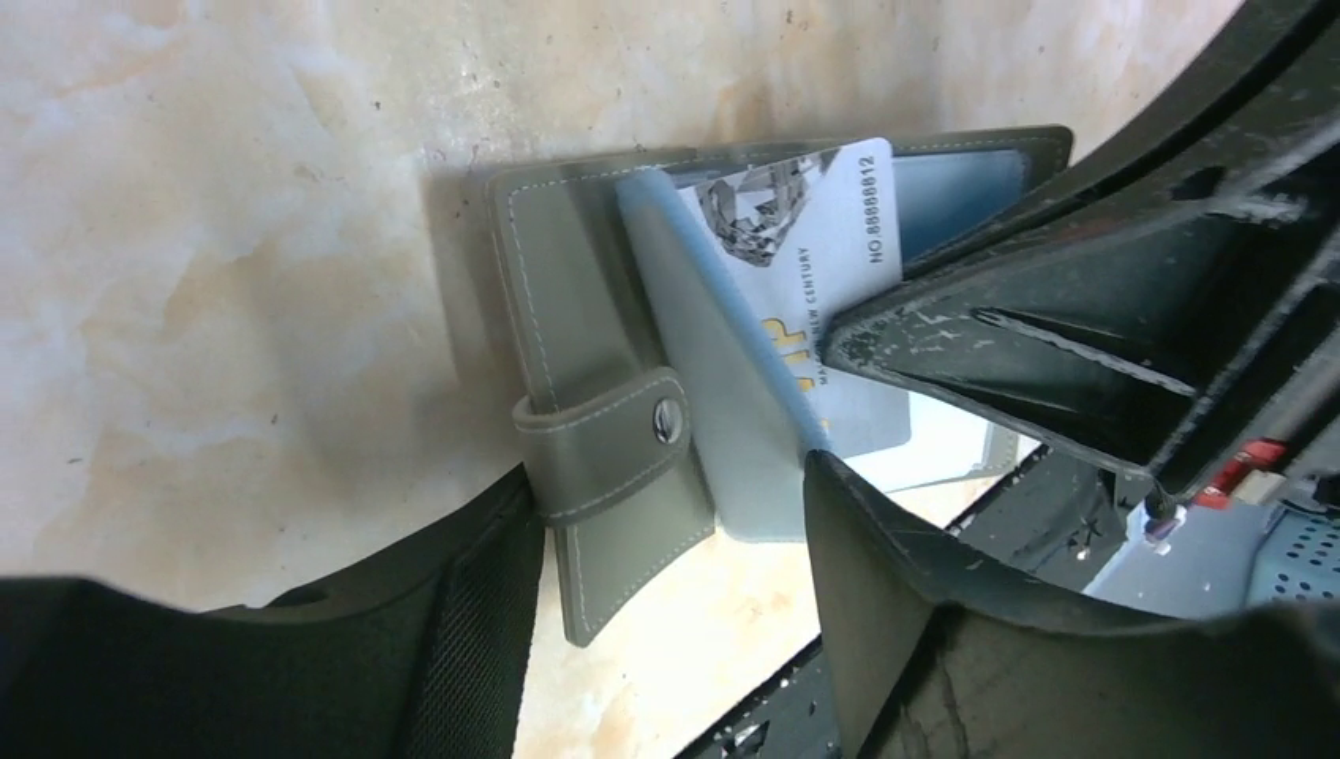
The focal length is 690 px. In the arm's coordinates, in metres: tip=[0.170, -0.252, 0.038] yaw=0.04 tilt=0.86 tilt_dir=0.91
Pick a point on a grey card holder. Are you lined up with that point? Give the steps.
Grey card holder: at (602, 418)
Going straight down, the gripper lands at: (681, 468)
Error right in the image ≈ -0.022 m
Error up in the image ≈ 0.017 m
Image right, in the arm's axes = (cos(yaw), sin(yaw)) = (cos(0.04), sin(0.04)) = (0.999, 0.040)
Image up, in the arm's axes = (-sin(yaw), cos(yaw)) = (-0.040, 0.999)
Move = error right · image right + error up · image up = -0.022 · (0.999, 0.040) + 0.017 · (-0.040, 0.999) = (-0.023, 0.016) m
Goal = tip + move = (0.170, -0.252) + (-0.023, 0.016) = (0.147, -0.236) m
Length of the move = √((-0.023)² + 0.016²) = 0.028 m
Lined up (within 0.02 m)? 0.028 ≥ 0.02, so no
